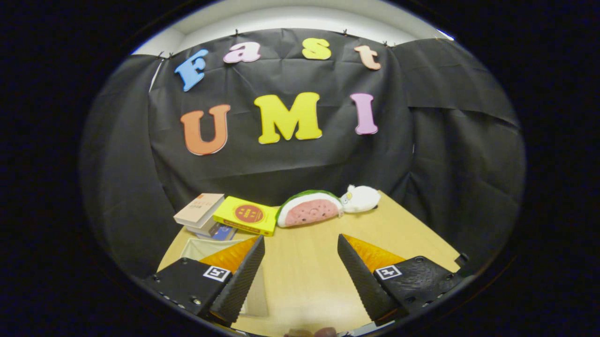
Query: Estimate the distance between the camera and the small white plush animal at (360, 198). Round it. Write numbers in words.
Result: sixty-three centimetres
Query: Can you tell how far the spot at pixel (271, 107) is from the camera? Round it. Write numbers in words.
Result: seventy-two centimetres
Query: Tell me how far into the scene the spot at pixel (322, 281) sits, measured from the camera. Round it. Write numbers in words.
Result: thirty-two centimetres
Query: Is the yellow box at (244, 216) in excess of 37 centimetres from the lens? Write 1 for yes and 0 for no.
Result: 1
Query: Quick sanity check: the spot at pixel (218, 78) more than 30 centimetres out from the camera? Write 1 for yes and 0 for no.
Result: 1
Query: Can you tell how far the wooden table at (300, 262) is from the camera? Round it. Write numbers in words.
Result: forty-one centimetres
Query: which is deeper the spot at pixel (196, 123) or the spot at pixel (377, 124)
Result: the spot at pixel (377, 124)
